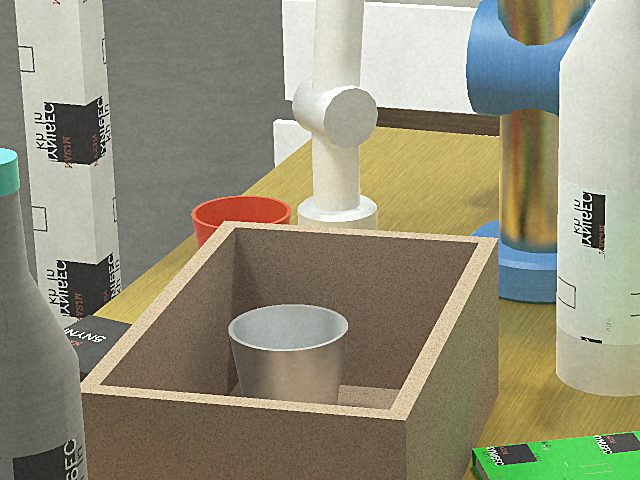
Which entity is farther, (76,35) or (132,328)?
(76,35)

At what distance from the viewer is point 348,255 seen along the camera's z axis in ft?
4.72

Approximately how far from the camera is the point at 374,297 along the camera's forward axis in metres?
1.44

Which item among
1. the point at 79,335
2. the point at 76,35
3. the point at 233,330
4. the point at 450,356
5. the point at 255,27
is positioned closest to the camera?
the point at 450,356

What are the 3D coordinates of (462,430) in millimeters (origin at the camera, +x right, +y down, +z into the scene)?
(93, 124, 1325)

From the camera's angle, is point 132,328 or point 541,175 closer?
point 132,328

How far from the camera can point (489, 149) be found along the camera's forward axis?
199.3cm

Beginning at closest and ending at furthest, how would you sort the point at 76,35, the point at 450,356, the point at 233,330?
the point at 450,356, the point at 233,330, the point at 76,35

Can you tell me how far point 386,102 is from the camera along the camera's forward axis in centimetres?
245.4

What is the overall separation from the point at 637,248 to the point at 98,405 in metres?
0.42

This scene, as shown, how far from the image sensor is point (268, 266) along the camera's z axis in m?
1.46

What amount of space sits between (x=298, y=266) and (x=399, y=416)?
1.039 feet

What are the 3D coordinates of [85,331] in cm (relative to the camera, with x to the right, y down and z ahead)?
(-17.5, 6.8, 151.7)

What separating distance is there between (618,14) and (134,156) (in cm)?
287.7

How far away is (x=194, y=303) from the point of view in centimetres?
137.2

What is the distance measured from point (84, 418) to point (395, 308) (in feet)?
1.03

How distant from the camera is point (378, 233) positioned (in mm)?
1432

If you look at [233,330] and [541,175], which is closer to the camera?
[233,330]

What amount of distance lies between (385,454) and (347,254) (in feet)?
0.99

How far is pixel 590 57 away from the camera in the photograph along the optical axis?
138.1 cm

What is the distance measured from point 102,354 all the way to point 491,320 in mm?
286

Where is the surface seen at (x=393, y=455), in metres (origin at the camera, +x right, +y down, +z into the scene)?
(0.042, 0.123, 1.155)

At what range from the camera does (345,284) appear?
4.745 feet
